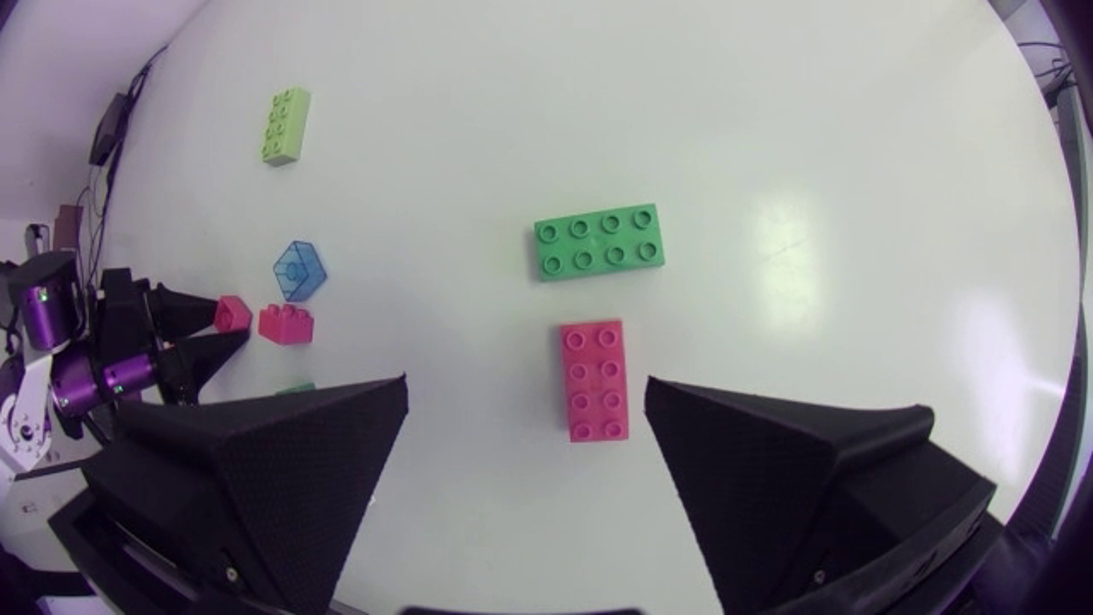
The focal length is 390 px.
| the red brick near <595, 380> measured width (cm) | 3.1 |
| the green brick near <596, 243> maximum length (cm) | 6.3 |
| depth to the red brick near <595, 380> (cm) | 18.9 |
